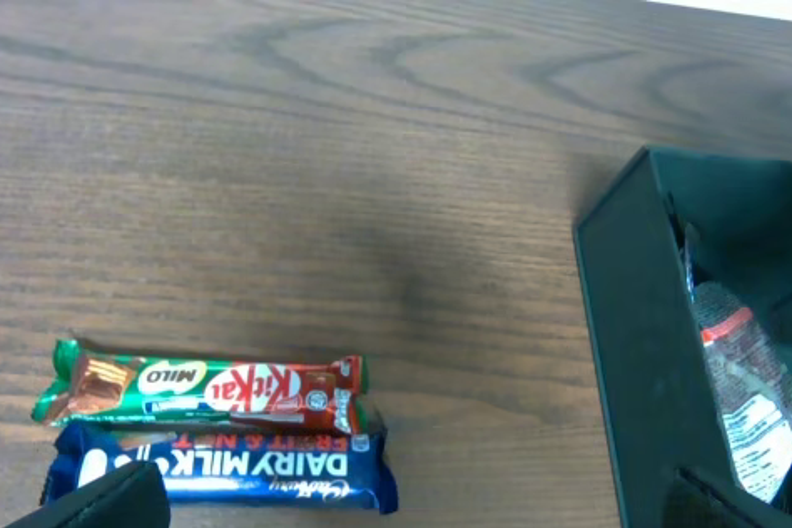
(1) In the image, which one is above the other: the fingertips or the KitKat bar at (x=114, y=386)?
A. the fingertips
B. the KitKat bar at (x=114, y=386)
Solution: B
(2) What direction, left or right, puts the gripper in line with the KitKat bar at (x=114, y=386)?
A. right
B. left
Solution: B
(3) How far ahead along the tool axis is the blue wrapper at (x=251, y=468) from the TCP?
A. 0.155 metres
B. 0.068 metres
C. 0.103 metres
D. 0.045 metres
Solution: C
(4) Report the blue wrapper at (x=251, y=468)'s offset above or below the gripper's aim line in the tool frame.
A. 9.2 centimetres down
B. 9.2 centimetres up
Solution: A
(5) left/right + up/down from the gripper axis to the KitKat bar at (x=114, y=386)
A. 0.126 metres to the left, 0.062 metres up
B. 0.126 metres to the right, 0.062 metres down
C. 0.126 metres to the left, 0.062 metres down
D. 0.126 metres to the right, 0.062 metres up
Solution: C
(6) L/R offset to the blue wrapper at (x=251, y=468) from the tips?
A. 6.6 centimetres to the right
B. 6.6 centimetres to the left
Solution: B
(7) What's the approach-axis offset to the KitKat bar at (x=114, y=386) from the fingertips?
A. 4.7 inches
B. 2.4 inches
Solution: A
